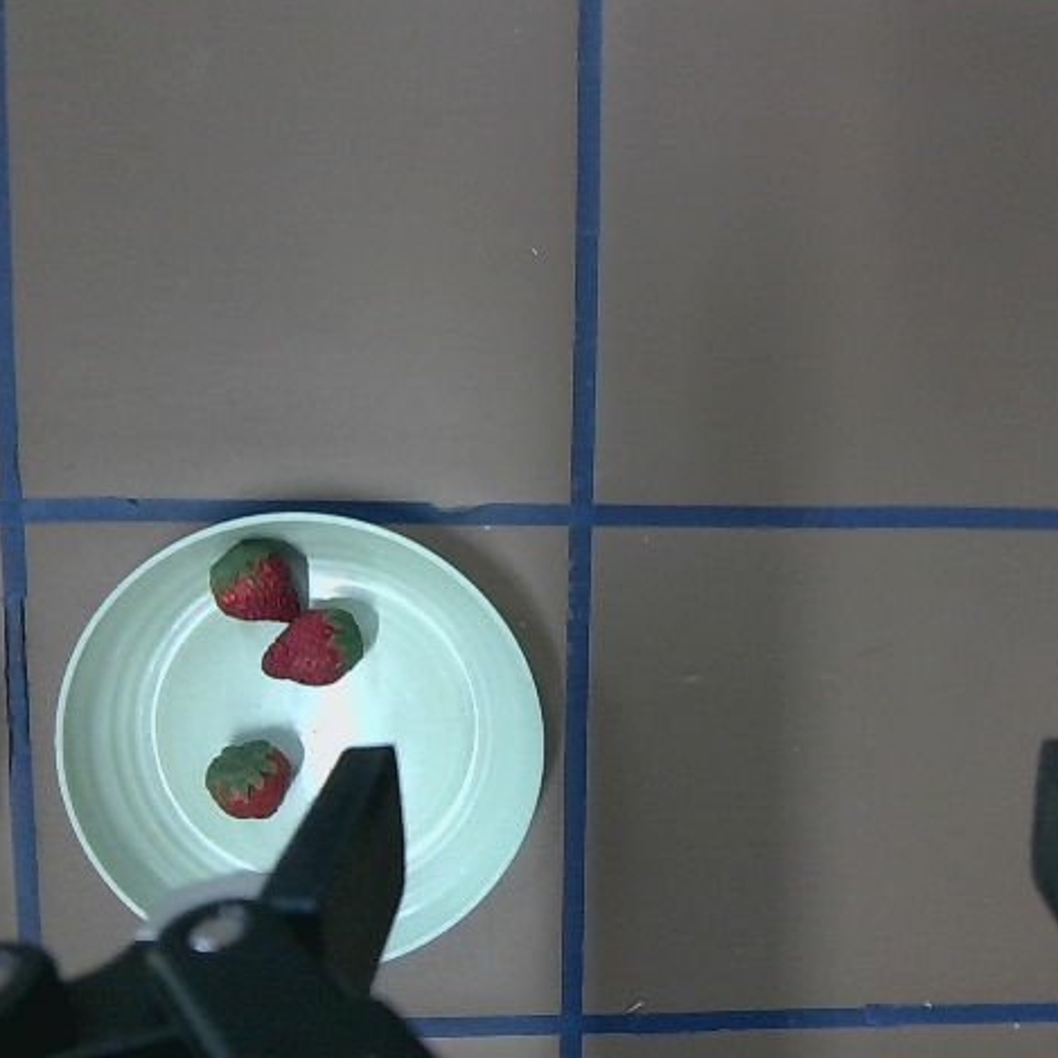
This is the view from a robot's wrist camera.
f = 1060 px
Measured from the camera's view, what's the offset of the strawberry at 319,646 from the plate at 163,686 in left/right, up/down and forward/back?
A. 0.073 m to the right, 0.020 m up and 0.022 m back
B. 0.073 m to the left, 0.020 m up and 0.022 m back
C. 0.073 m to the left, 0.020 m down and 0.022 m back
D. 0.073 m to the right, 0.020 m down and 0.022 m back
A
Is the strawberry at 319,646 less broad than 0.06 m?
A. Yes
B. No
A
